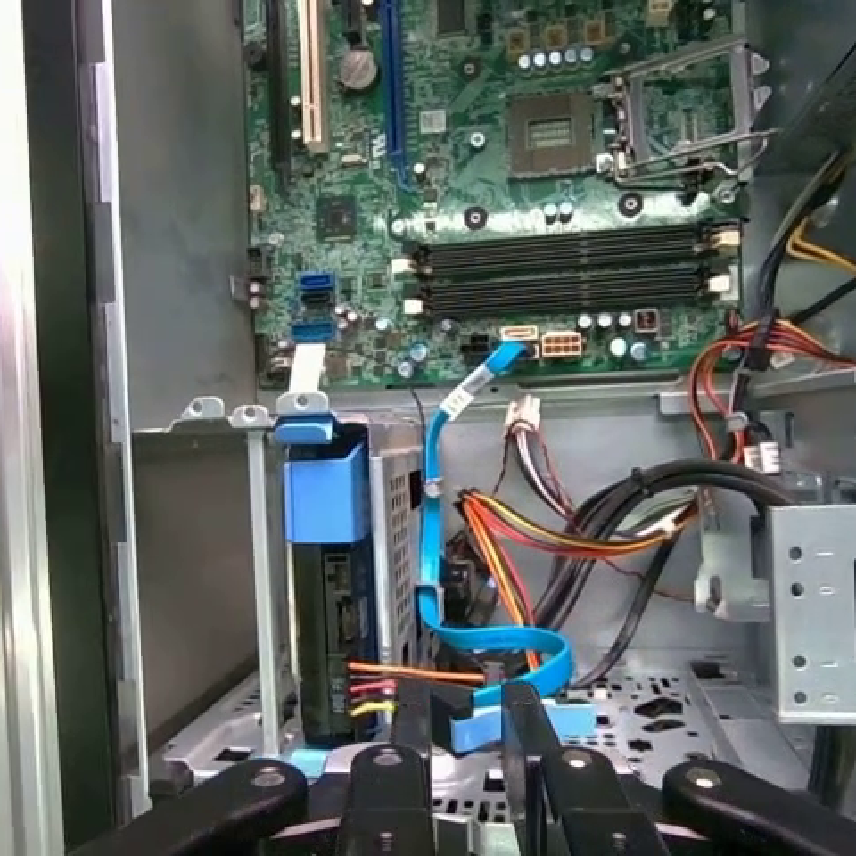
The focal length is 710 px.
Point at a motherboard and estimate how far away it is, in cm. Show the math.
Position in the image: (480, 173)
Edge pixels: (250, 194), (740, 194)
Size in the image = 740 - 250 = 490 px
Real size ~ 24.3 cm
Depth = focal length * real size / size in the image = 710 * 24.3 / 490 = 35.2 cm
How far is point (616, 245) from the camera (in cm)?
33.5
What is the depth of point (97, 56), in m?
0.22
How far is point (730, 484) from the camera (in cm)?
26.4
